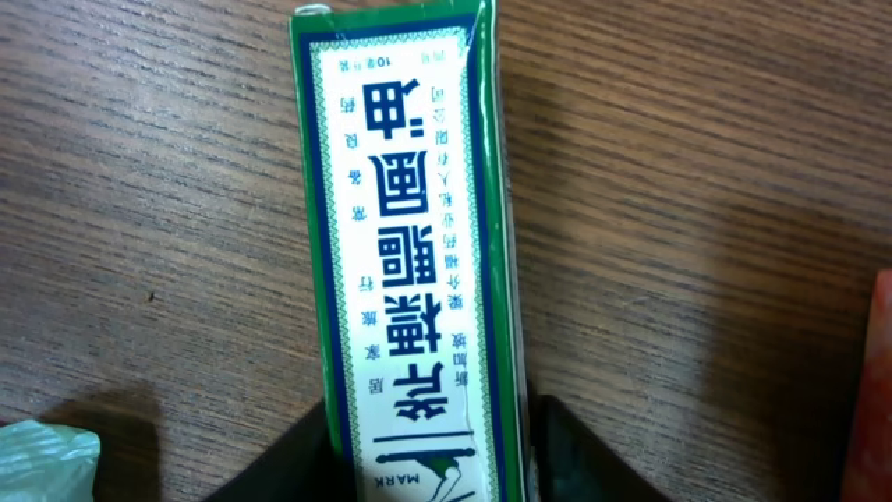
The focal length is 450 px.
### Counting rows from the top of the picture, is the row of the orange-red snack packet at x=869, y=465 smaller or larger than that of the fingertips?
The row number is larger for the orange-red snack packet at x=869, y=465.

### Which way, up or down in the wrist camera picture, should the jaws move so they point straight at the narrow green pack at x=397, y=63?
Direction: up.

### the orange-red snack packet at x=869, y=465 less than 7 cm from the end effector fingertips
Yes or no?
No

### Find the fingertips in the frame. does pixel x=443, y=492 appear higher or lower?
Pixel x=443, y=492 is lower in the frame.

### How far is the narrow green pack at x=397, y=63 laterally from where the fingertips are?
I'd say 0.6 cm to the left.

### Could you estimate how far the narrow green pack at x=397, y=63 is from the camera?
It's 6.8 cm away.

